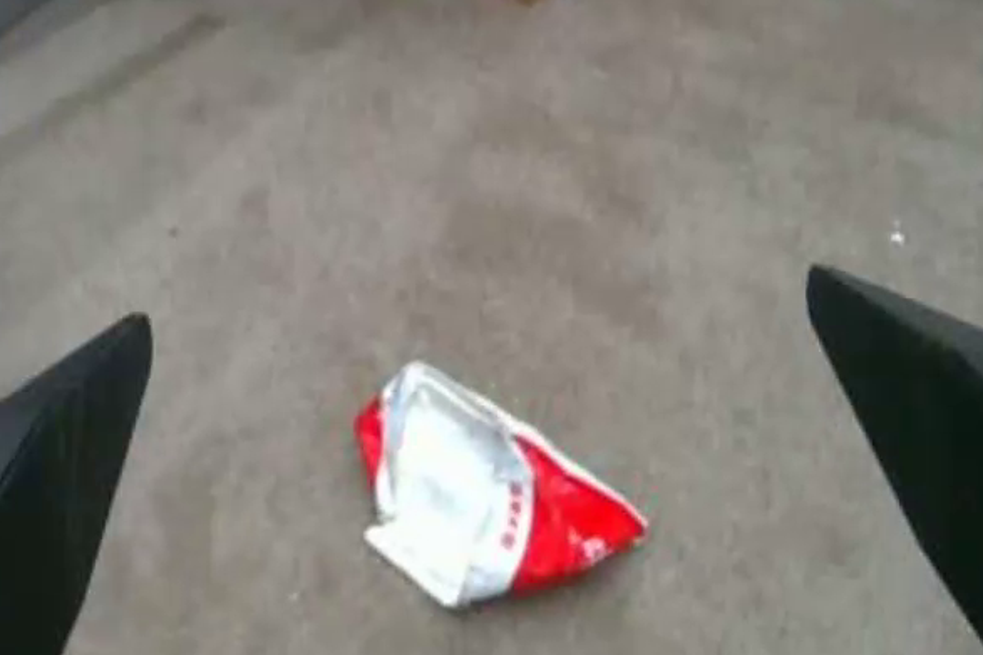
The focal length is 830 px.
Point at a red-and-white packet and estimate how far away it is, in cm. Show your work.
Pixel: (493, 508)
Edges: (358, 418), (567, 578)
Size in pixels = √((567 - 358)² + (578 - 418)²) = 263 px
Real size ≈ 13.6 cm
Distance from the camera = focal length × real size / size in pixels = 830 × 13.6 / 263 = 42.9 cm
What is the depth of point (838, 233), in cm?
64.4
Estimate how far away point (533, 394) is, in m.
0.530
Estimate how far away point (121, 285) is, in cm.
60.9
